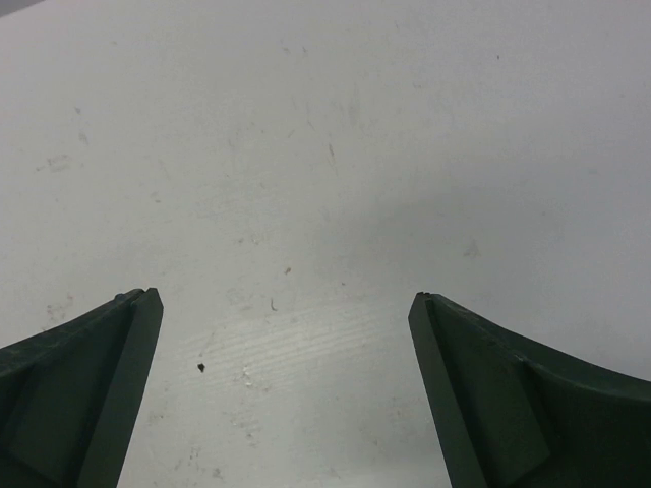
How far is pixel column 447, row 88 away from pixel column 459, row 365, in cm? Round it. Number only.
29
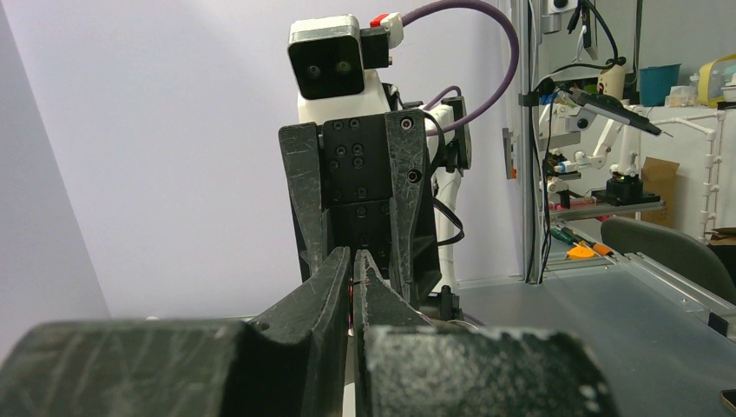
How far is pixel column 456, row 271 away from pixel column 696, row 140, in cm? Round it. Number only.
229
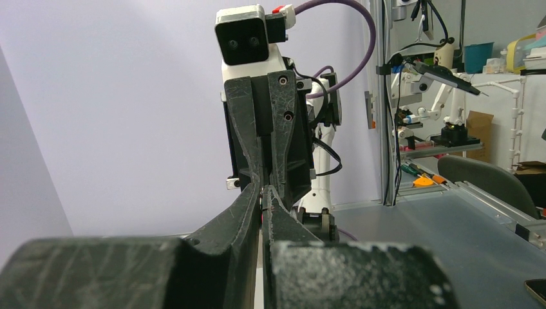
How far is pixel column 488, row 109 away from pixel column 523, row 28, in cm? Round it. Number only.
76
